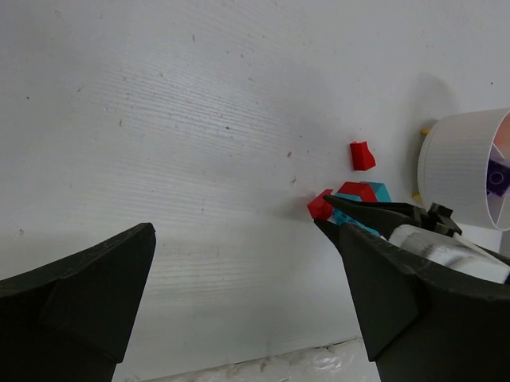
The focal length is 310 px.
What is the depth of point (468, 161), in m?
0.34
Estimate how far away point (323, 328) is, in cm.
35.8
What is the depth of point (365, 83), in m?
0.35
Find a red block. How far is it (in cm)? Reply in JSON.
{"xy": [363, 161], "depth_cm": 34.2}
